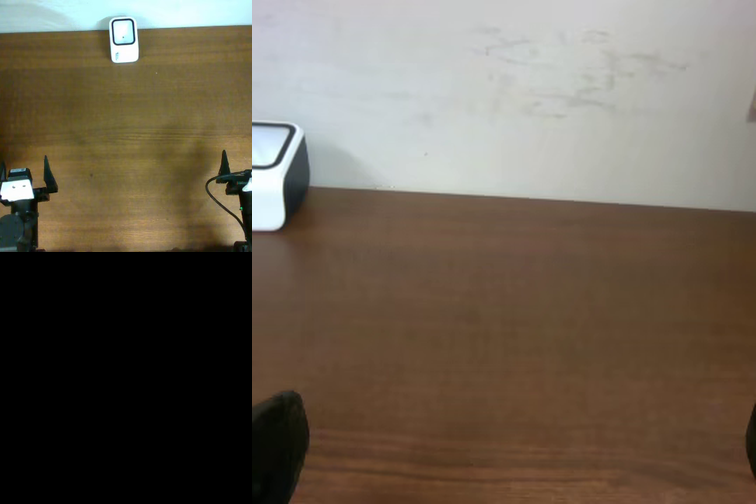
please estimate depth for the point at x=549, y=94
Measure in m.
0.564

By how much does the camera's distance to the point at x=560, y=41 exceed its distance to the point at x=730, y=389 (m)?
0.199

What depth would a depth sensor at the camera report for the point at x=696, y=109 (m)?
0.570

How far apart are the point at x=696, y=109 and the point at x=573, y=342 in real space, point to point (m)?
0.376

depth from camera for the point at x=573, y=342
Measure in m.
0.373

What distance is the point at x=255, y=434 from the camera at (m)?
0.079

